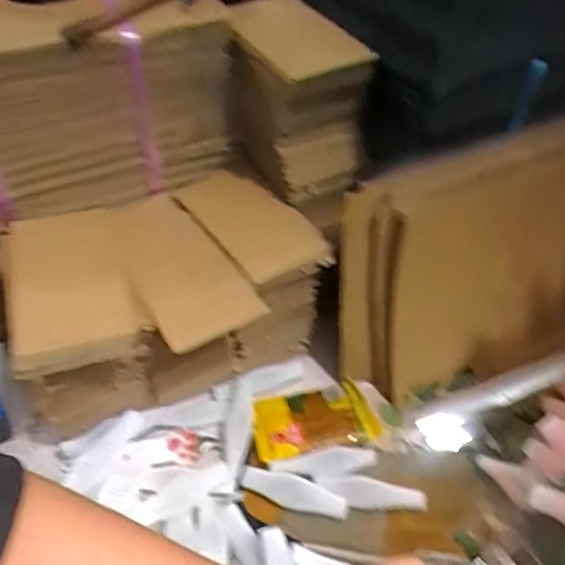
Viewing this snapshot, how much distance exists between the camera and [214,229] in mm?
596

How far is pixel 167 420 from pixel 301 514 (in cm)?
15.2

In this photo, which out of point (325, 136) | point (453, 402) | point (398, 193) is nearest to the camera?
point (398, 193)

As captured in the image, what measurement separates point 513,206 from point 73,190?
398 millimetres

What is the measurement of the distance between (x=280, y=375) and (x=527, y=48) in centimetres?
36.6

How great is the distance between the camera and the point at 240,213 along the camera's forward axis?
0.599 m

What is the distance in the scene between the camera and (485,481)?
1.697ft

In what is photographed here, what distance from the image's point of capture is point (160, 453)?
538mm

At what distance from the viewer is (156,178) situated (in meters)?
0.579

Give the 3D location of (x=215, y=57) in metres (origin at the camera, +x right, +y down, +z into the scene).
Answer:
(-0.062, -0.207, 0.552)

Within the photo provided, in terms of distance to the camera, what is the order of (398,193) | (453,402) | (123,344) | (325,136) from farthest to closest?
(453,402)
(325,136)
(398,193)
(123,344)

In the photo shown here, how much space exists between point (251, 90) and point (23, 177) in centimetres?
23.7

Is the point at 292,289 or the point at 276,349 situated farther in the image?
the point at 276,349

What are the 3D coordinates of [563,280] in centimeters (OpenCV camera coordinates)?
(28.2, -0.2, 60.1)

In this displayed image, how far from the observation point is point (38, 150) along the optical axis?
0.533m

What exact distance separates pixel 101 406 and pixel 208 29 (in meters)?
0.339

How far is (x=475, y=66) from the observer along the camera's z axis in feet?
1.469

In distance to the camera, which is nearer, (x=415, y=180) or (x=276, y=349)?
(x=415, y=180)

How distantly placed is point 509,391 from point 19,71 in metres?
0.530

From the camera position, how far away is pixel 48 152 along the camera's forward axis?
0.536 m

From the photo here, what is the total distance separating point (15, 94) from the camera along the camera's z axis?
1.578 ft

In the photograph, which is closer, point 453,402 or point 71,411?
point 71,411

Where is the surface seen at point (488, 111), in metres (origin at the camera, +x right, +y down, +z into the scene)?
(0.170, -0.141, 0.493)
